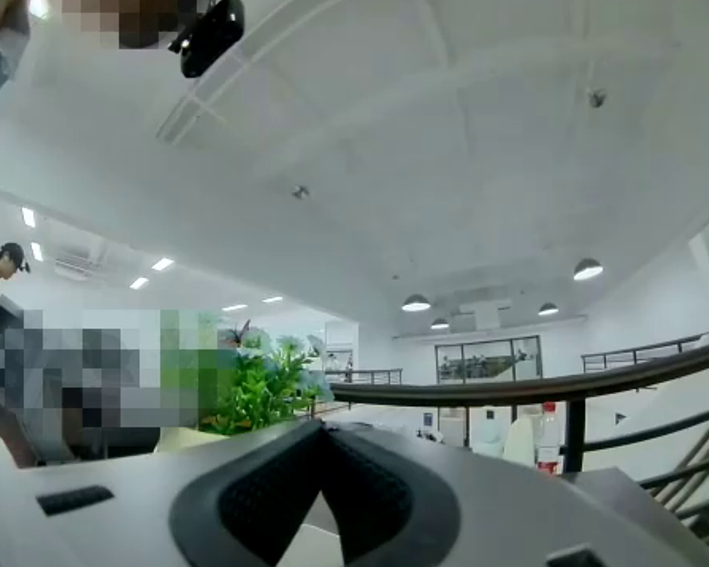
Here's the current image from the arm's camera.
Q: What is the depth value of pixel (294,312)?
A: 21.8 ft
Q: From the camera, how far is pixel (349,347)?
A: 19.4 ft
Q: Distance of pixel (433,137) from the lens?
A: 8.7 ft
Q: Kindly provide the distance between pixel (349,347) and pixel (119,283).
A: 21.6 ft
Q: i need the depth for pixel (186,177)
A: 7.6 ft
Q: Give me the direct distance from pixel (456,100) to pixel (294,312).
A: 19.6 ft
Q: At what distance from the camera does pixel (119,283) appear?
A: 15.4 ft
